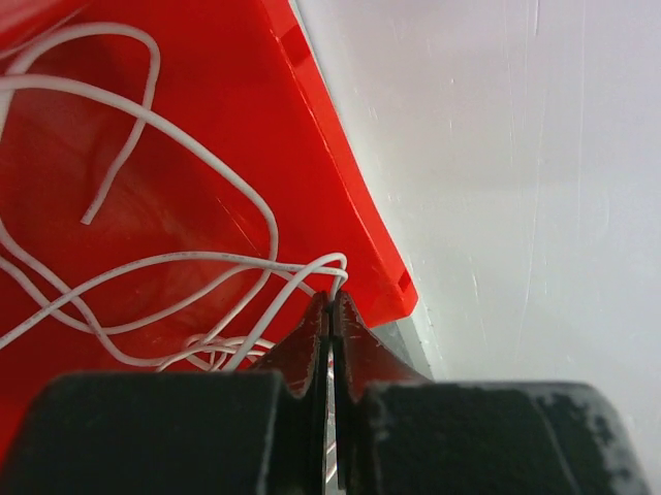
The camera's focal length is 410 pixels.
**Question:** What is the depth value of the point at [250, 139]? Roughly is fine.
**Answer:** 0.13 m

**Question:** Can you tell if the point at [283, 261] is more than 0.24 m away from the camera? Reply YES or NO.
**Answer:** NO

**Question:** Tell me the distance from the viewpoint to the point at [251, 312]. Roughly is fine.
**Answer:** 0.19 m

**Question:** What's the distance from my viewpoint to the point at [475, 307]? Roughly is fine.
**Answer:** 0.29 m

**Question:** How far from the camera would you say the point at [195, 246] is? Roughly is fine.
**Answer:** 0.16 m

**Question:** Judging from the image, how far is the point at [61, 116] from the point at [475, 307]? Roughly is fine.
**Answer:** 0.26 m

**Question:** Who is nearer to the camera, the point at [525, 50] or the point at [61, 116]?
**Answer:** the point at [61, 116]

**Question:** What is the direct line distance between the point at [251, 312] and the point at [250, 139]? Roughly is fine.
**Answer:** 0.09 m

